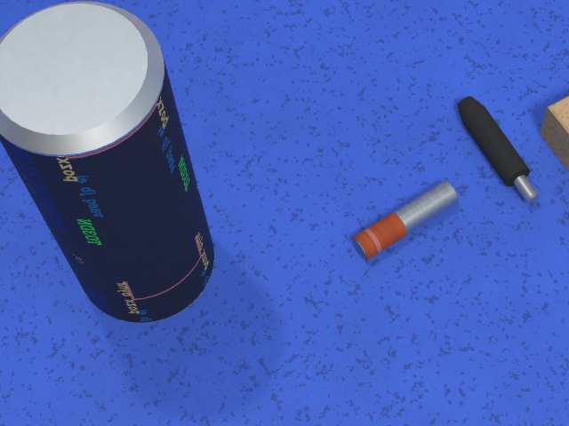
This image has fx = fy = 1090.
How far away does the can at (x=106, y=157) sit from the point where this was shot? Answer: around 0.304 m
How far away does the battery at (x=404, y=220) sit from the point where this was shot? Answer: around 0.417 m
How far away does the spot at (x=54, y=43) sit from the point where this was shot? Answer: around 0.311 m
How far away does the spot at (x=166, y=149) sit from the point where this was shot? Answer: around 0.326 m
